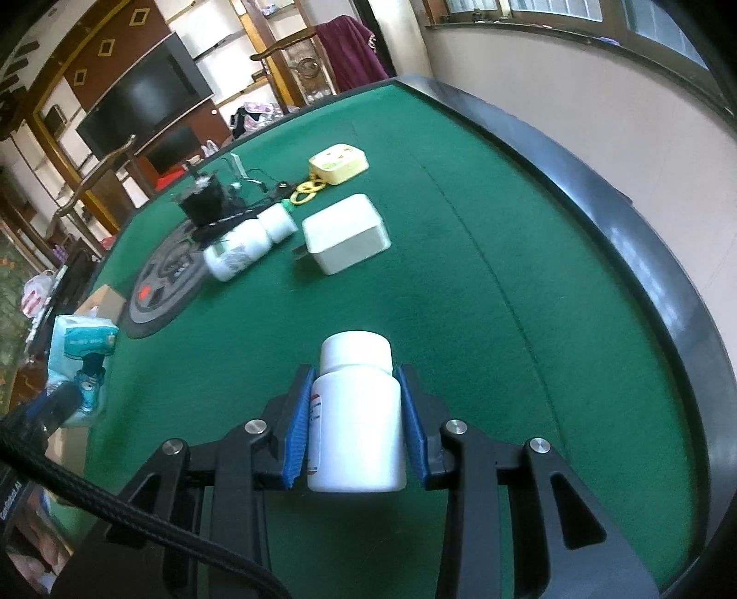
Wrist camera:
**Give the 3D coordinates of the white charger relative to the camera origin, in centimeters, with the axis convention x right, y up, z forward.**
(-0.5, 4.0, 17.8)

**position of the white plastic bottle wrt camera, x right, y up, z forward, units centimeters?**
(0.1, -3.7, 8.9)

